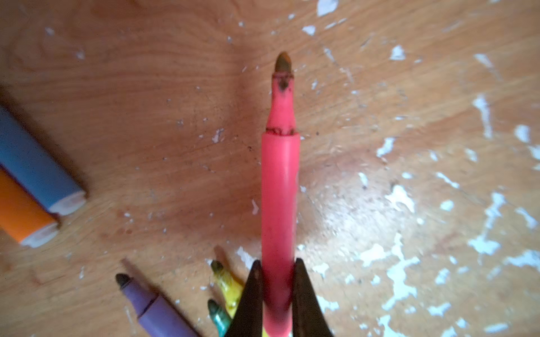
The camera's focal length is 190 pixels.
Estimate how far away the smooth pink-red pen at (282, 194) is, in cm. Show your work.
True size: about 1.4 cm
Opposite edges: (261, 193), (296, 195)
Size in the image = sqrt((296 - 261)^2 + (195 - 193)^2) = 35 px
Distance from the camera = focal length * true size / size in the image = 190 * 1.4 / 35 = 7.6 cm
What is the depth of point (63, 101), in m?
0.105
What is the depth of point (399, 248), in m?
0.115
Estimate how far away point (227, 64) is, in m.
0.099
